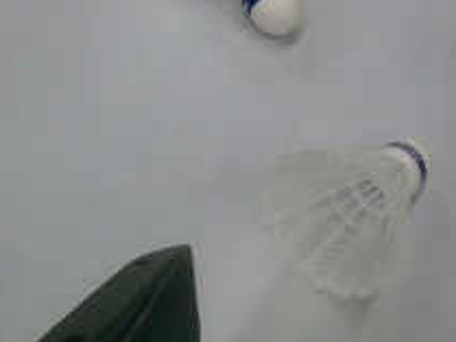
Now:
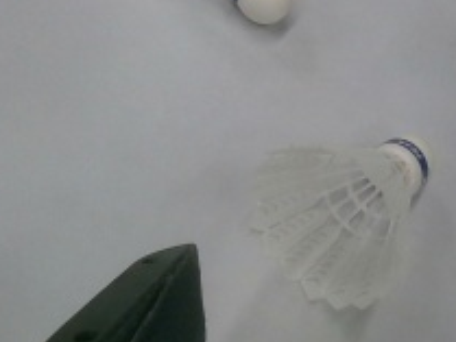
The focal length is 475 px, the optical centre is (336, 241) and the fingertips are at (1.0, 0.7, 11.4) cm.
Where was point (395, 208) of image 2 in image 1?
[395, 206]
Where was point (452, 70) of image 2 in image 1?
[452, 77]
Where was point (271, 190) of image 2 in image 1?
[282, 189]
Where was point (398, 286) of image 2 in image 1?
[397, 278]
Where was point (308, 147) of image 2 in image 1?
[316, 150]
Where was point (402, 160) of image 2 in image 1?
[402, 162]
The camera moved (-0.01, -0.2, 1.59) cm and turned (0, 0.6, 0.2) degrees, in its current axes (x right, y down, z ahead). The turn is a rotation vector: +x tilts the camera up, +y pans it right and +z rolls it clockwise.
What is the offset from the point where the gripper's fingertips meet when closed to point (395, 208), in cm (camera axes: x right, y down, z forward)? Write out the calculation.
In image 1: (395, 206)
Lens distortion: small
Corrected for the turn = (395, 206) rotated by (0, -0.6, -0.2) degrees = (390, 206)
Parallax in x = 390 - 395 = -5 px, too small to triangulate
Estimated depth ≈ 19.2 cm
Right of the camera = (x - centre x) × depth / focal length = (395 - 336) × 19.2 / 475 = 2.4 cm
Down from the camera = (y - centre y) × depth / focal length = (208 - 241) × 19.2 / 475 = -1.3 cm
From the fingertips = (right, down, depth) - fingertips = (2.4, -1.3, 19.2) - (1.0, 0.7, 11.4) = (1.4, -2.0, 7.8) cm
Is that point where the fingertips would close? no
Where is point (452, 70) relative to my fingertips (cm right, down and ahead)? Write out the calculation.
In image 1: (452, 77)
Lens distortion: small
Corrected for the turn = (452, 77) rotated by (0, -0.6, -0.2) degrees = (446, 77)
Parallax in y = 77 - 70 = 7 px, too small to triangulate
Estimated depth ≈ 25.5 cm
Right of the camera = (x - centre x) × depth / focal length = (452 - 336) × 25.5 / 475 = 6.2 cm
Down from the camera = (y - centre y) × depth / focal length = (70 - 241) × 25.5 / 475 = -9.2 cm
From the fingertips = (right, down, depth) - fingertips = (6.2, -9.2, 25.5) - (1.0, 0.7, 11.4) = (5.2, -9.9, 14.1) cm
Is that point where the fingertips would close? no
